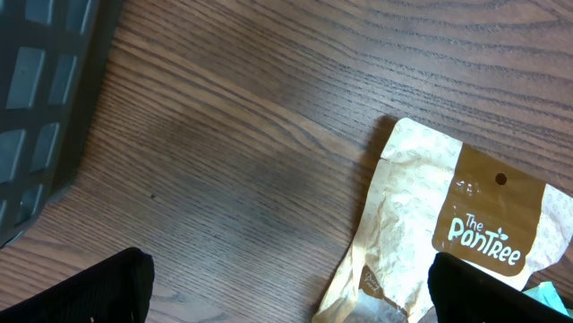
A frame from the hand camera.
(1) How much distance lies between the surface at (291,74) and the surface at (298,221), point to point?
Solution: About 10.2 cm
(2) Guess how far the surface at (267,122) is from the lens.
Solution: About 19.7 cm
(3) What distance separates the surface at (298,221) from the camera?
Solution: About 21.1 cm
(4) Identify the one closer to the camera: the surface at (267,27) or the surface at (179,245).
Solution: The surface at (267,27)
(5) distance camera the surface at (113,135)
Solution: About 20.1 cm
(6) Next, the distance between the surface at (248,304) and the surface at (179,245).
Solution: About 7.1 cm
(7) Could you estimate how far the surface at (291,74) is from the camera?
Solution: About 19.0 cm
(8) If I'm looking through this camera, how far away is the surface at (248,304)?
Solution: About 22.6 cm
